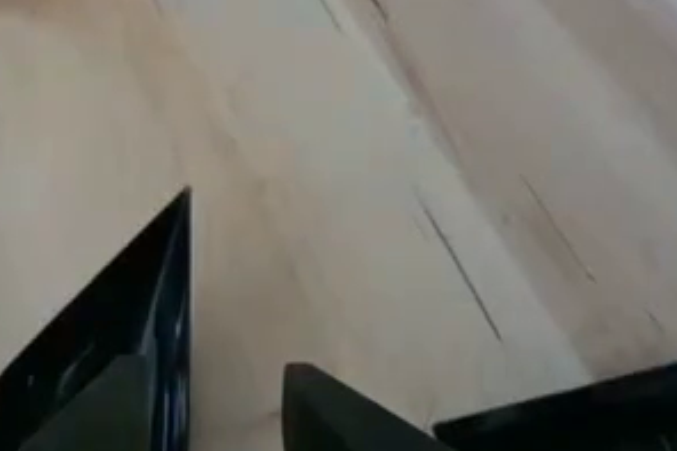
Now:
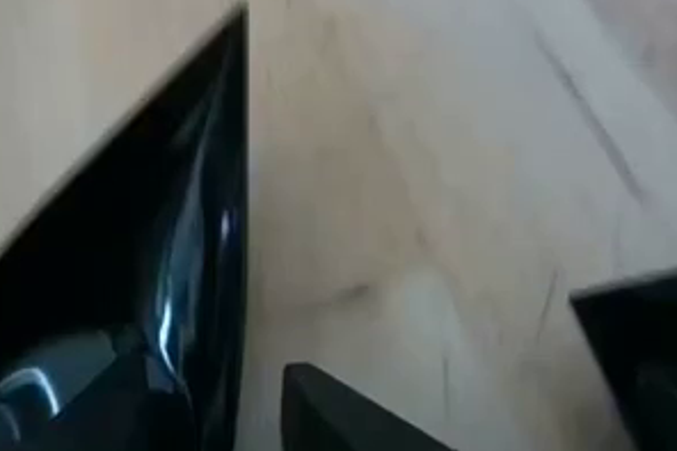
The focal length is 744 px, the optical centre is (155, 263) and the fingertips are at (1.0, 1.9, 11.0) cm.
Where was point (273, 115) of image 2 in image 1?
[212, 260]
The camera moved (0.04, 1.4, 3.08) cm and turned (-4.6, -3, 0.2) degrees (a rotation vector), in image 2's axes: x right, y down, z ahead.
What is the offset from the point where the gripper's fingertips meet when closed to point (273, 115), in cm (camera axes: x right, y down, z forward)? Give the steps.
Match in image 1: (212, 260)
Lens distortion: small
Corrected for the turn = (212, 260) rotated by (4.6, 3, -0.2) degrees = (252, 200)
Shift in y = 200 - 115 = 85 px
Pixels from centre = 200 - 263 = -63 px
Depth = (focal length * move down - pixels from centre * move ahead) / shift = (744 * 1.4 - (-63) * 3.08) / 85 = (1041.6 - (-194.04)) / 85 = 1235.64 / 85 = 14.5 cm
Right of the camera = (x - centre x) * depth / focal length = (273 - 155) * 14.5 / 744 = 2.3 cm
Down from the camera = (y - centre y) * depth / focal length = (115 - 263) * 14.5 / 744 = -2.9 cm
Offset = (right, down, depth) - fingertips = (2.3, -2.9, 14.5) - (1.0, 1.9, 11.0) = (1.3, -4.8, 3.5) cm
Between the fingers? no
